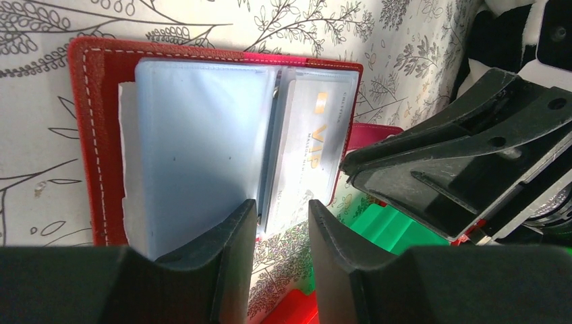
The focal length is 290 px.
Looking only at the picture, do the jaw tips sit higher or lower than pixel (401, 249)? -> Higher.
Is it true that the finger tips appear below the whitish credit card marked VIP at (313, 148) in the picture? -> Yes.
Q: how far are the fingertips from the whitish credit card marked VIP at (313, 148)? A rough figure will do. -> 4 centimetres.
